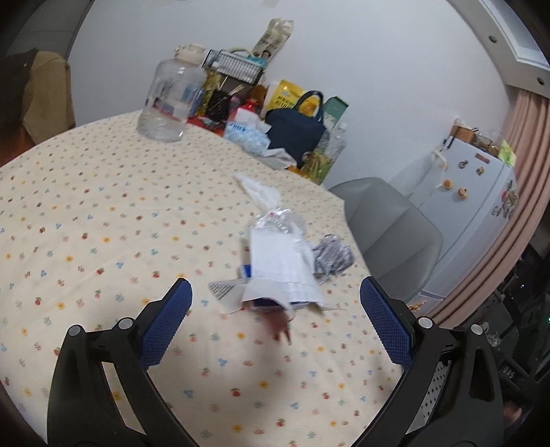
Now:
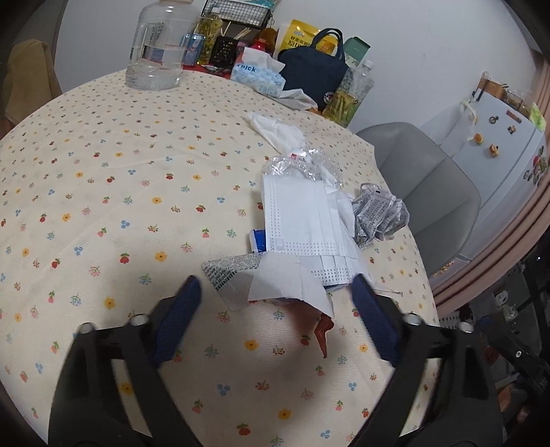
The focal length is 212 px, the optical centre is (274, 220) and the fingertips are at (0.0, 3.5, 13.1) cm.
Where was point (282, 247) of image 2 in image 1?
[262, 275]
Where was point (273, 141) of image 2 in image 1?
[257, 200]
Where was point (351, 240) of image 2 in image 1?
[311, 274]
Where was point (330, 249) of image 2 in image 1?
[294, 278]
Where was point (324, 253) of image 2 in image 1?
[290, 280]
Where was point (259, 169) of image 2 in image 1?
[246, 222]
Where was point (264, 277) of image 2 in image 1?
[252, 291]
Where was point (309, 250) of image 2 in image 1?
[280, 278]
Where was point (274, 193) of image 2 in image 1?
[258, 240]
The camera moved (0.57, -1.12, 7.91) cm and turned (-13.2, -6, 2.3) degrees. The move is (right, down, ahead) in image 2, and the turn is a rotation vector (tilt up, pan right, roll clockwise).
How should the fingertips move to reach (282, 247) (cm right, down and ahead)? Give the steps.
Same point in image 1: (262, 275)
Lens distortion: too large to triangulate
Estimated depth ≈ 14.1 cm
Right of the camera = (x - centre x) · depth / focal length = (282 - 274) · 14.1 / 212 = 0.5 cm
Down from the camera = (y - centre y) · depth / focal length = (247 - 220) · 14.1 / 212 = 1.8 cm
From the fingertips = (right, down, depth) - fingertips = (0.5, 1.8, 14.1) - (0.0, 3.5, 13.1) = (0.5, -1.7, 1.0) cm
Is that point where the fingertips would close? maybe
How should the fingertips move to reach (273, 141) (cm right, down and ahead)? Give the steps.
Same point in image 1: (257, 200)
Lens distortion: small
Without the rotation = (257, 200) rotated by (13.2, 6, -2.3) degrees = (277, 149)
Disparity in y = 149 - 141 = 8 px, too small to triangulate
Estimated depth ≈ 27.3 cm
Right of the camera ≈ -0.2 cm
Down from the camera ≈ -10.6 cm
From the fingertips = (right, down, depth) - fingertips = (-0.2, -10.6, 27.3) - (0.0, 3.5, 13.1) = (-0.2, -14.1, 14.2) cm
Is that point where the fingertips would close? no
